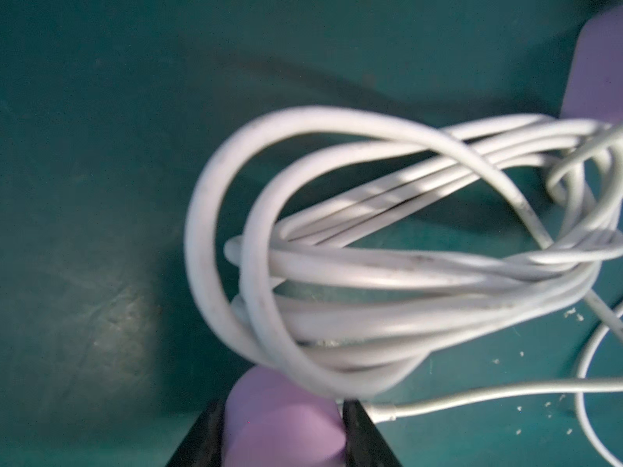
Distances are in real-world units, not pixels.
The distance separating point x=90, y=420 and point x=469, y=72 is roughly 180 millimetres.
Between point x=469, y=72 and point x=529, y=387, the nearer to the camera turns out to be point x=469, y=72.
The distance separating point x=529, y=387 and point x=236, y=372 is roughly 163 millimetres.
